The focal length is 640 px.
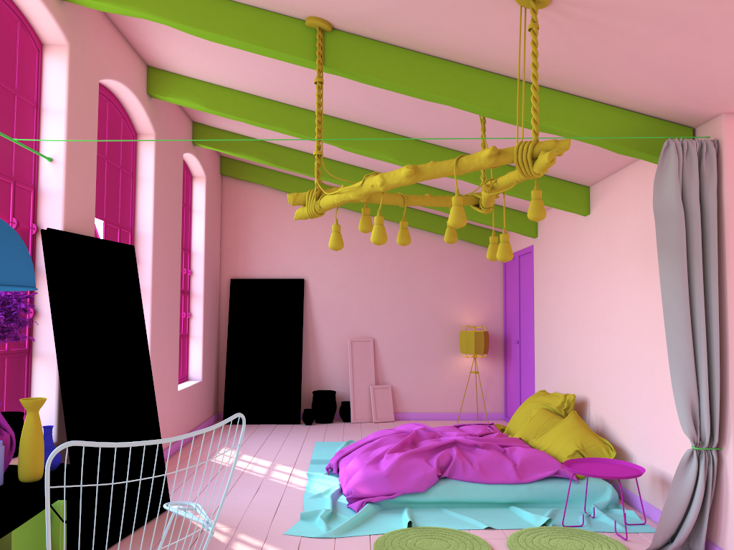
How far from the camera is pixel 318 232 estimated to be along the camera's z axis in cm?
1007

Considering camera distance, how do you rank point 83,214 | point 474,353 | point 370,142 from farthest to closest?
point 474,353 > point 370,142 > point 83,214

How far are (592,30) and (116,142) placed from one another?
14.9 ft

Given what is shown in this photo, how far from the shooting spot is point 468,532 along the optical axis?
4.66 metres

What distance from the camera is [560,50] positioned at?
389 centimetres

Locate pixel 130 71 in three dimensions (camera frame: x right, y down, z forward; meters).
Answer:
(-2.21, -1.97, 5.95)

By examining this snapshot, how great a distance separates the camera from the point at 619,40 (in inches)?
142

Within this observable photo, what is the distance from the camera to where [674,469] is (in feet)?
15.5

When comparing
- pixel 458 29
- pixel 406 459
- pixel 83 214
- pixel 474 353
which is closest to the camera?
pixel 458 29

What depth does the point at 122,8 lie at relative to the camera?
4.42 m

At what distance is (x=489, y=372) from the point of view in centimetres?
1001

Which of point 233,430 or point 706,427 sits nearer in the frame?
point 706,427

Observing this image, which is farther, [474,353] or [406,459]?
[474,353]

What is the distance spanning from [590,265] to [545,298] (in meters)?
1.57

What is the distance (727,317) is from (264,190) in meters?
7.38

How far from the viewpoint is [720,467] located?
4140 millimetres

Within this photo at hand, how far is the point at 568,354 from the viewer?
277 inches

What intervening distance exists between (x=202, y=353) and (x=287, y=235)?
2.33 meters

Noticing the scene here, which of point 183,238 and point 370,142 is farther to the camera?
point 183,238

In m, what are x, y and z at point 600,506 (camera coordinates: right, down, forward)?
(1.91, 1.84, 5.22)

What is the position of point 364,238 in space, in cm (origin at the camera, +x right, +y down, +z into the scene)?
(-4, -69, 1009)

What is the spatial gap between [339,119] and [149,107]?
1.95 metres

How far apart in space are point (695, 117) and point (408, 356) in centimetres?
634
